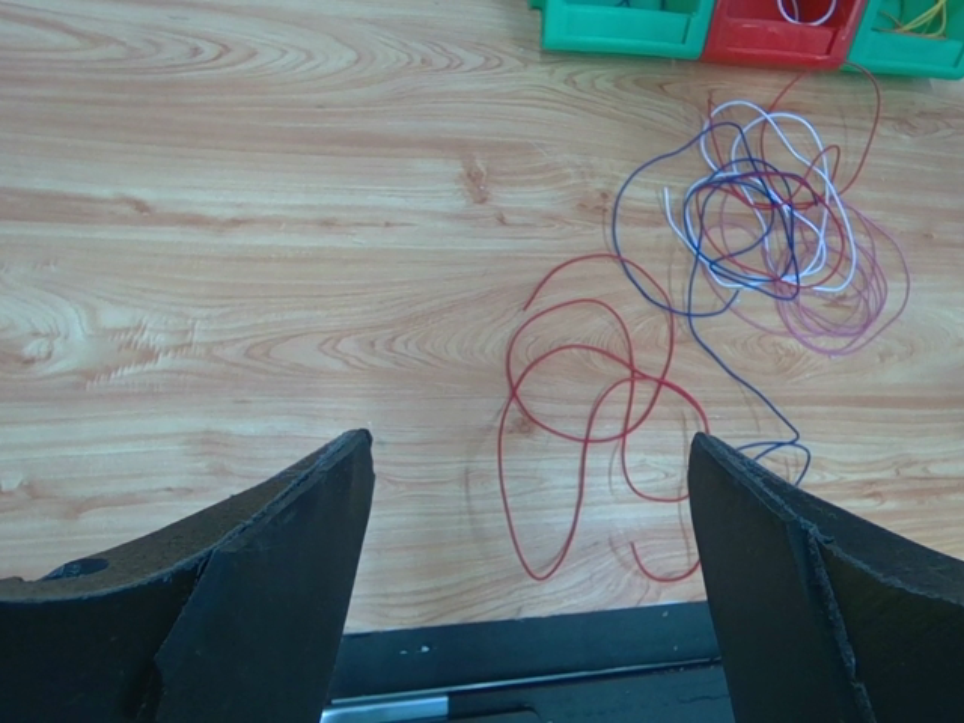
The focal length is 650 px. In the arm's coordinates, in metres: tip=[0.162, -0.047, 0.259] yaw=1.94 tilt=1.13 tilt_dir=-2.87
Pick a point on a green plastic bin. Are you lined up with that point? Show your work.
Green plastic bin: at (678, 30)
Where the gripper would land if lowered straight down: (440, 496)
Offset right in the image ≈ 0.149 m
Offset up in the image ≈ 0.328 m
Image right, in the arm's axes = (cos(yaw), sin(yaw)) = (cos(1.94), sin(1.94)) = (-0.361, 0.933)
Image up, in the arm's axes = (-sin(yaw), cos(yaw)) = (-0.933, -0.361)
Move = offset right × image right + offset up × image up = 0.149 × (-0.361, 0.933) + 0.328 × (-0.933, -0.361) = (-0.360, 0.021) m
Target = tip + move = (0.162, -0.047) + (-0.360, 0.021) = (-0.198, -0.026) m
Length of the move = √((-0.360)² + 0.021²) = 0.361 m
Lined up (within 0.02 m)? 0.361 ≥ 0.02, so no
